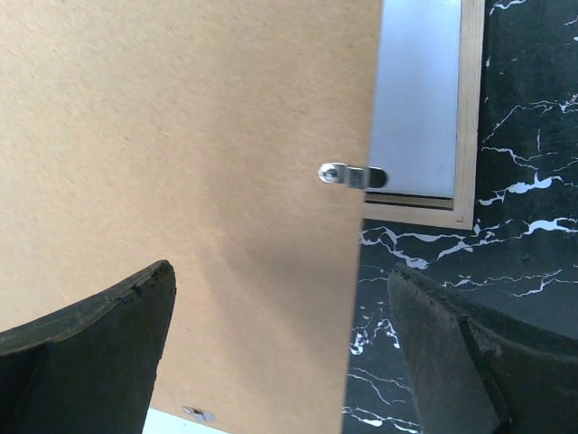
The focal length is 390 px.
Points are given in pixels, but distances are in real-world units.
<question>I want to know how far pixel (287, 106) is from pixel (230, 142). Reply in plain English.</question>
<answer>My estimate is 2.6 cm.</answer>
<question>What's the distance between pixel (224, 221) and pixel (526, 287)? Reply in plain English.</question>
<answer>28.4 cm</answer>
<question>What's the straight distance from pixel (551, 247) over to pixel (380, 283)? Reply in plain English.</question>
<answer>15.4 cm or so.</answer>
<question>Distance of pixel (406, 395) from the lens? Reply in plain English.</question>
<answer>It's about 42.5 cm away.</answer>
